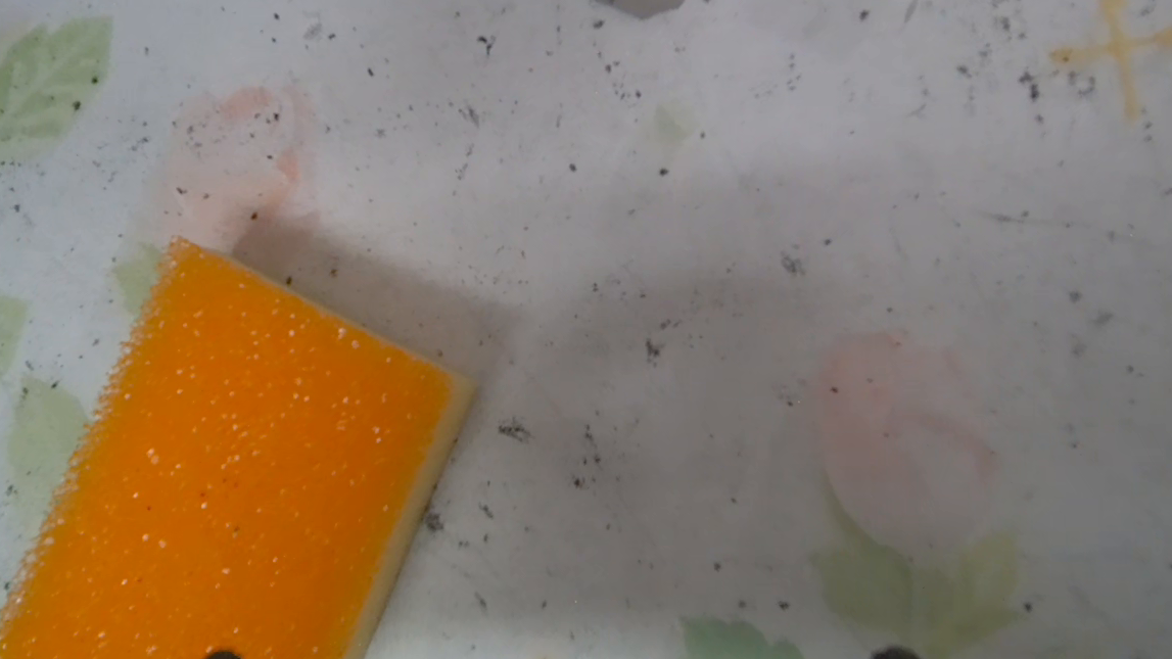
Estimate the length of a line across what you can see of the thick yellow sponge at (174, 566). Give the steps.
True size ≈ 7.2 cm
Endpoints: (51, 512), (363, 650)
Size in the image = √((363 − 51)² + (650 − 512)²) = 341 px
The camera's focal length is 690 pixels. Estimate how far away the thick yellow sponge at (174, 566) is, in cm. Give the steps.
Depth = focal length × true size / size in the image = 690 × 7.2 / 341 = 14.6 cm
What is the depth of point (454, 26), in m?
0.164
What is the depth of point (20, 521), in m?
0.166
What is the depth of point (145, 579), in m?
0.142
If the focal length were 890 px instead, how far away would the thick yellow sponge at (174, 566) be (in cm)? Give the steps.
Depth = focal length × true size / size in the image = 890 × 7.2 / 341 = 18.8 cm
